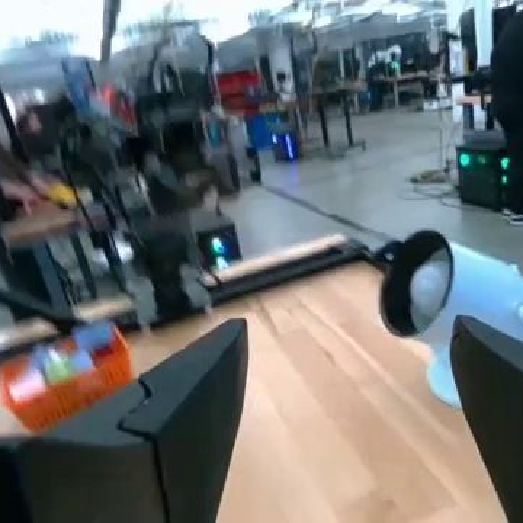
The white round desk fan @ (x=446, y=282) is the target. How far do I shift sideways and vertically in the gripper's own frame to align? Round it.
12 cm right, then 12 cm down
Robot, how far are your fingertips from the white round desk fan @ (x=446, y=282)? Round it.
36 cm
